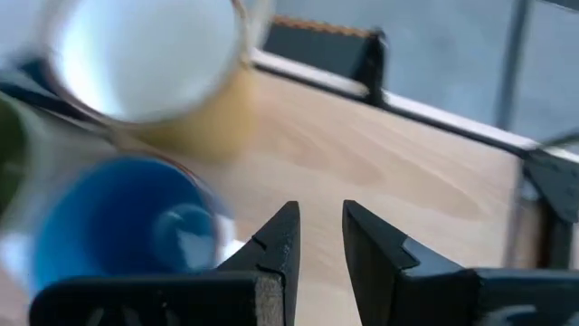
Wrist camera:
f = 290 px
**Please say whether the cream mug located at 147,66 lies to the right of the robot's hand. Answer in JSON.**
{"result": false}

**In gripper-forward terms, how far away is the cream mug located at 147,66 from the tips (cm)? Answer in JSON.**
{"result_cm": 5.2}

